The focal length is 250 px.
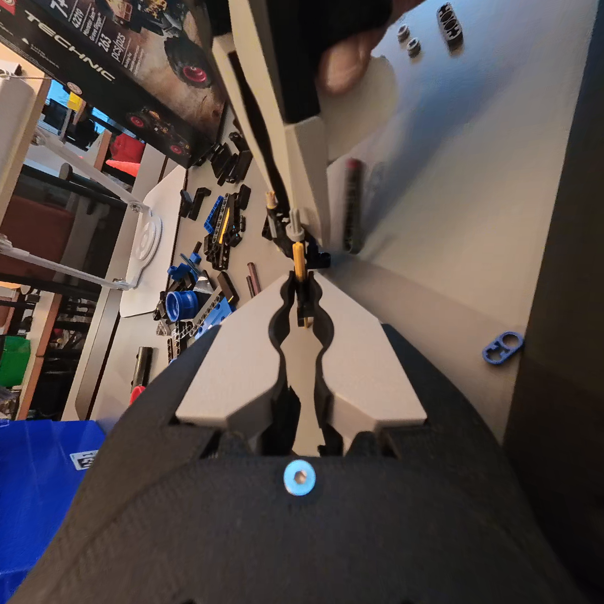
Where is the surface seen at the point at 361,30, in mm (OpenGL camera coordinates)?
(21, 94, -87)

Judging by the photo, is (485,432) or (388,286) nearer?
(485,432)

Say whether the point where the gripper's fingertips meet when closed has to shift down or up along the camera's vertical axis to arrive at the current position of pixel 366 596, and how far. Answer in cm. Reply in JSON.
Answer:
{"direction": "down", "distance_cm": 5.8}

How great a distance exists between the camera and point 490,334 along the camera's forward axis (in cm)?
10.8

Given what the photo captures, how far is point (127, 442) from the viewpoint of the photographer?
0.059 meters

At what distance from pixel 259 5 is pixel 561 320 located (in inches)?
5.30

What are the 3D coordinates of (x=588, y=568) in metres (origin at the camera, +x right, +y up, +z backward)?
(0.077, -0.072, -0.068)

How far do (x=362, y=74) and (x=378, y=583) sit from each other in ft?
0.453

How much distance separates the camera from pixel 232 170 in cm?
27.7

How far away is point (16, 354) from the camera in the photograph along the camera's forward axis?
4.514 ft

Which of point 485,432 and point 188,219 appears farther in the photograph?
point 188,219

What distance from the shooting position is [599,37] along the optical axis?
98 mm

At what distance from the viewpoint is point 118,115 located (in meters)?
0.279

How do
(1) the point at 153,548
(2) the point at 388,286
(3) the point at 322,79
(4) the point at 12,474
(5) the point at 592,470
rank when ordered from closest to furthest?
(1) the point at 153,548, (5) the point at 592,470, (3) the point at 322,79, (2) the point at 388,286, (4) the point at 12,474

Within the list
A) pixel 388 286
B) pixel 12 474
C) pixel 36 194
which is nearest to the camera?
pixel 388 286

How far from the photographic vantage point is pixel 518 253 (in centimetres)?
10.8

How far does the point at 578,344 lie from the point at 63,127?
6410 mm

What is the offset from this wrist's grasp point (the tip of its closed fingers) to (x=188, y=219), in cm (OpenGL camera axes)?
(-14.9, 9.2, -18.0)

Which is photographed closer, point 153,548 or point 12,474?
point 153,548

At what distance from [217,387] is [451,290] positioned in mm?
111

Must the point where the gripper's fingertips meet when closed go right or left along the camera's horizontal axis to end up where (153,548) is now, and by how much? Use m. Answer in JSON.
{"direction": "left", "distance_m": 0.024}

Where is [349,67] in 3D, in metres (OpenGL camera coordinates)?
(0.017, 0.083, -0.090)

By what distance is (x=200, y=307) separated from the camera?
0.259 m

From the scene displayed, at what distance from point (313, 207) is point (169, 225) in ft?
1.024

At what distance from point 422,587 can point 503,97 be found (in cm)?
18.4

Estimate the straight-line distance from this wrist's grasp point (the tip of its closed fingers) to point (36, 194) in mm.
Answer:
1430

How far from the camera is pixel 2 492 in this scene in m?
0.206
